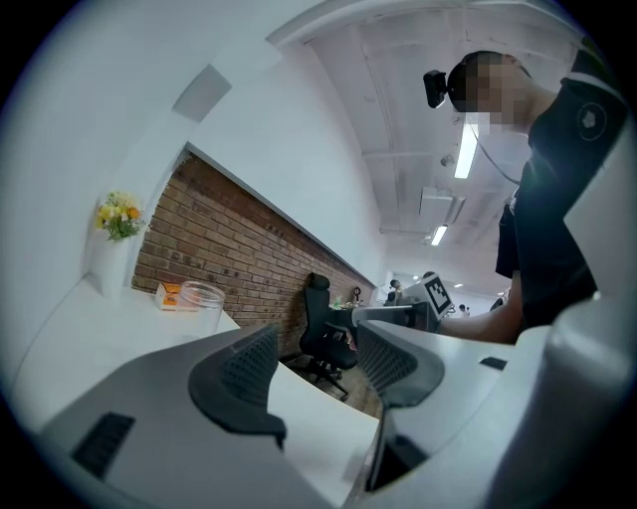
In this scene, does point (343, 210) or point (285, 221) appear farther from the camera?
point (343, 210)

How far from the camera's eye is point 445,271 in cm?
369.3

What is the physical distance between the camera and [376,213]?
3.097m

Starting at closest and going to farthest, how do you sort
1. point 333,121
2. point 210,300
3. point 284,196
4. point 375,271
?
point 210,300 → point 284,196 → point 333,121 → point 375,271

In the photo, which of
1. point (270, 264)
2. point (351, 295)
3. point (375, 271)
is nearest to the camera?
point (270, 264)

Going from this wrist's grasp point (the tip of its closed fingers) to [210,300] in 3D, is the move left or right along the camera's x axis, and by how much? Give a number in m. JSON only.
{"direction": "left", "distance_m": 0.154}

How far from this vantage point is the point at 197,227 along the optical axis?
26.33 inches

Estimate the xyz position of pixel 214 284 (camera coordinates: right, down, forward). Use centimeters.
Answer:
(-61.2, 19.1, 78.7)

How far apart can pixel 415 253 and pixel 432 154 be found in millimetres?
3484

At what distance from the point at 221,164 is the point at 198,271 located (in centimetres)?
57.8

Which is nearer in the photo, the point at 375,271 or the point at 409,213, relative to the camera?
the point at 409,213

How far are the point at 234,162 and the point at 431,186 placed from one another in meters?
3.066

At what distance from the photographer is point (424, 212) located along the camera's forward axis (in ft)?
7.352

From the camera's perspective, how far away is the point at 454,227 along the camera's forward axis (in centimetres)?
311.2

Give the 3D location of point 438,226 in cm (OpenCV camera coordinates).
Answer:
(234.5, -52.0, 242.4)

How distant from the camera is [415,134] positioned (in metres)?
1.510

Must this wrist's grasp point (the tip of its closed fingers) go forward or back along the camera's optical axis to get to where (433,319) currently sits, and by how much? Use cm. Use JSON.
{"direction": "forward", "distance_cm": 6.5}

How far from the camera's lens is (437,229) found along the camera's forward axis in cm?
269.0

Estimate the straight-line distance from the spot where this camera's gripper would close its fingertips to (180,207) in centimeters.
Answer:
87.7

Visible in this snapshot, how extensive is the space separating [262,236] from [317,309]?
887mm

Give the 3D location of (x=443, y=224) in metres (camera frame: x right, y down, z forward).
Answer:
(2.440, -0.558, 2.380)

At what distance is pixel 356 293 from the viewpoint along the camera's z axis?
292.1 centimetres

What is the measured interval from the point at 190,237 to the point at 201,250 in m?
0.093

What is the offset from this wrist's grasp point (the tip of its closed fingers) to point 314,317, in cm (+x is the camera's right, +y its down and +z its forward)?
(-3.7, 56.4, 125.4)

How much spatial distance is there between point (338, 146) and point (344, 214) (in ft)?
2.557

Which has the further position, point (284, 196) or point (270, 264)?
point (270, 264)

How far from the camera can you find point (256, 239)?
99.0cm
